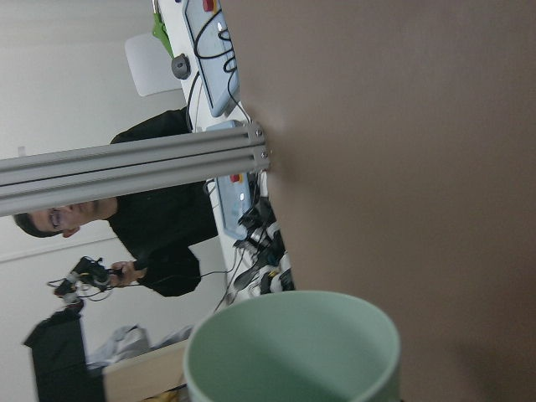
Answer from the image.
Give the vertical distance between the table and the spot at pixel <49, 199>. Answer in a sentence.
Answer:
It's 11.4 inches up.
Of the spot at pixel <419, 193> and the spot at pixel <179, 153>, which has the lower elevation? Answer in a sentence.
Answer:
The spot at pixel <419, 193> is lower.
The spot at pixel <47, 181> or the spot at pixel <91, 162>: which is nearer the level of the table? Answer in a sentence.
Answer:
The spot at pixel <91, 162> is lower.
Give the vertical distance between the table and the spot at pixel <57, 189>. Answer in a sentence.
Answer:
Its height is 10.9 inches.
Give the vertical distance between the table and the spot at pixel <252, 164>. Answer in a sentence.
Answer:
It's 1.2 inches up.
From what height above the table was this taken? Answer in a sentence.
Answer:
The camera is at 9.8 inches.
